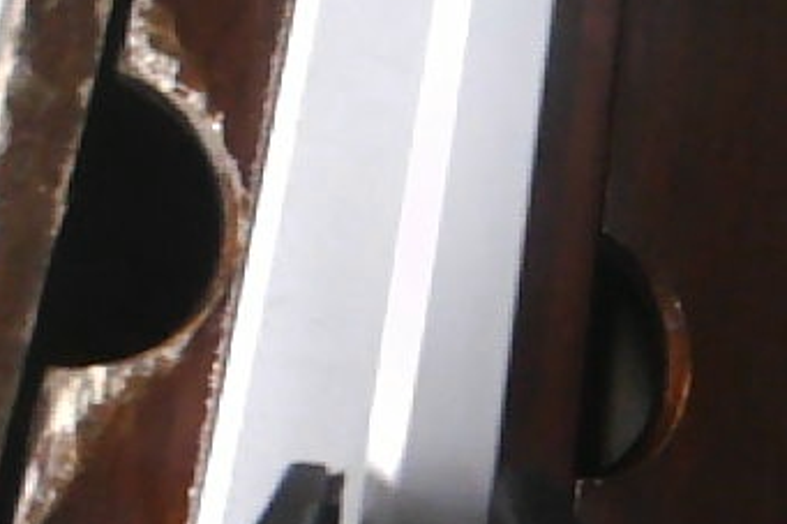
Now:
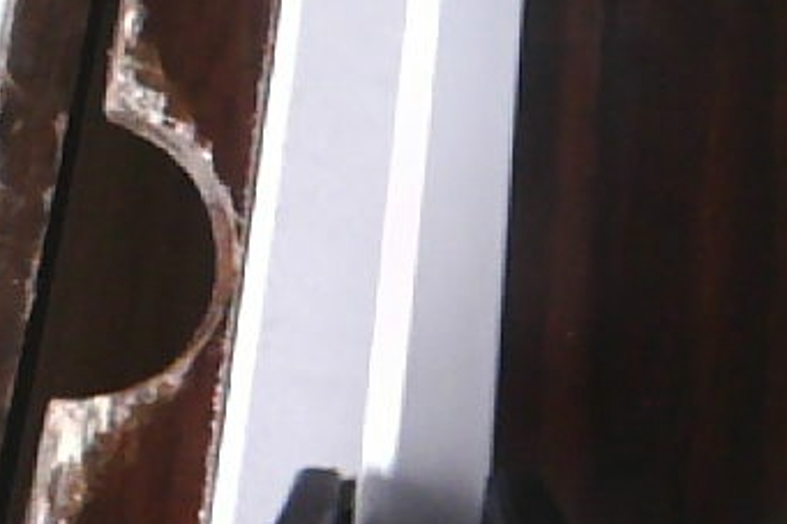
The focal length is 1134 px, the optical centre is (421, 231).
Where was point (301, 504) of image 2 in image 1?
on the gripper
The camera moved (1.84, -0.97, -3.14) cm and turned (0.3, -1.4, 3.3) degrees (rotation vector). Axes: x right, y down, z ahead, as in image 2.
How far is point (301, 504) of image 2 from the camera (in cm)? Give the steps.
In image 1: it moves with the camera, so can't triangulate
Depth by eye ≈ 10.2 cm
